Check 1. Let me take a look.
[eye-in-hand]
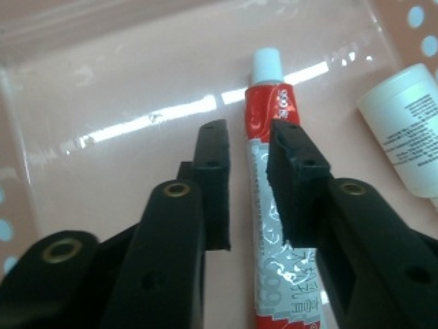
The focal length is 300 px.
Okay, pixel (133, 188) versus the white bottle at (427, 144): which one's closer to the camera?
The white bottle at (427, 144)
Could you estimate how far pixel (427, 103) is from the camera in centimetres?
About 11.2 cm
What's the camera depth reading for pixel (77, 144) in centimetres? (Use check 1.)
About 14.6 cm
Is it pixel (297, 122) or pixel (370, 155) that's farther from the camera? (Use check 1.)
Pixel (370, 155)
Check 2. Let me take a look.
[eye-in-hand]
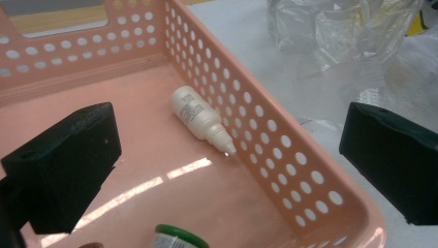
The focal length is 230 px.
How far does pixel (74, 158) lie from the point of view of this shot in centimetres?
About 6.1 cm
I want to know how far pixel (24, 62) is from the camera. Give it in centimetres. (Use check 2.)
About 22.0 cm
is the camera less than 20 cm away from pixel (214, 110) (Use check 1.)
Yes
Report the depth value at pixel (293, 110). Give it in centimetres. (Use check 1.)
About 12.0 cm
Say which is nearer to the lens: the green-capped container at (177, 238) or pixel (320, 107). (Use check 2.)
The green-capped container at (177, 238)
